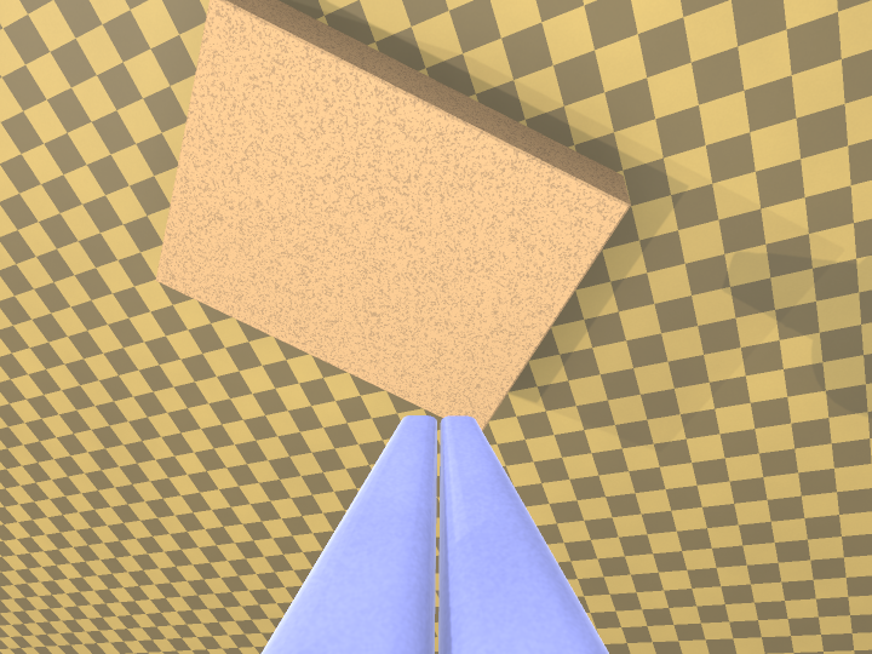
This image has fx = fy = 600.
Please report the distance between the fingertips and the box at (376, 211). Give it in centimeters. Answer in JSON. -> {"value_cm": 10.7}
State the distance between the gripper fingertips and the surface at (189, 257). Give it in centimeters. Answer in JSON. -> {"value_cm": 15.3}
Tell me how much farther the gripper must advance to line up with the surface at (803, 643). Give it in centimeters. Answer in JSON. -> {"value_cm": 8.4}
